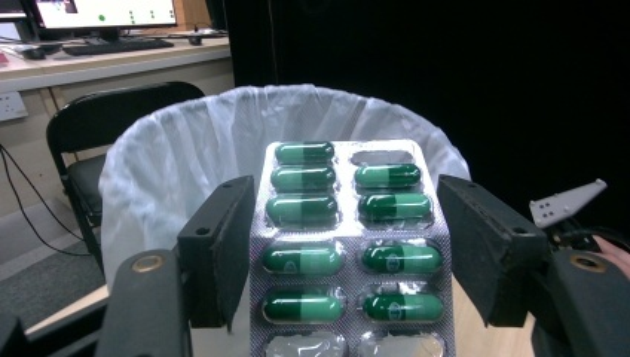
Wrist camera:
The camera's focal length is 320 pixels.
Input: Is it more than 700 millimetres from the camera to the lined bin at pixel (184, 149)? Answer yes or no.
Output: no
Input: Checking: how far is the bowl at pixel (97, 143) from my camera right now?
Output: no bowl in view
